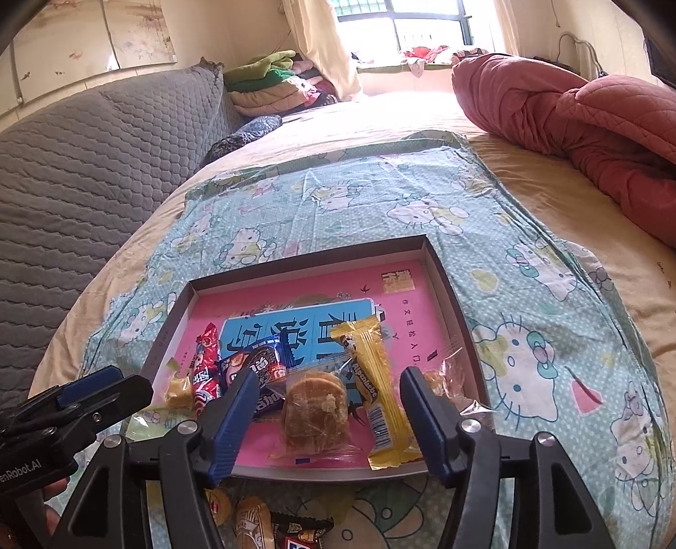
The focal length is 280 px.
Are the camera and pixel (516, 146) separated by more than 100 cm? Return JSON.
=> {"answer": false}
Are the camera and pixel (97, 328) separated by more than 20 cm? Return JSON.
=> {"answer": true}
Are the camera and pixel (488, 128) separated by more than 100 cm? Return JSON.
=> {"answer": false}
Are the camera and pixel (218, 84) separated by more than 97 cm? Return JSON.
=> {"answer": true}
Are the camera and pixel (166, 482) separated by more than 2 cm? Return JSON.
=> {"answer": true}
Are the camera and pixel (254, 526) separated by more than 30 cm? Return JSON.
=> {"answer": false}
